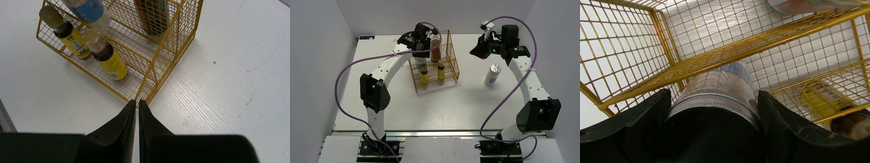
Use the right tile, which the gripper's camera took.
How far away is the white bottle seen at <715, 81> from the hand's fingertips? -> 1.5 cm.
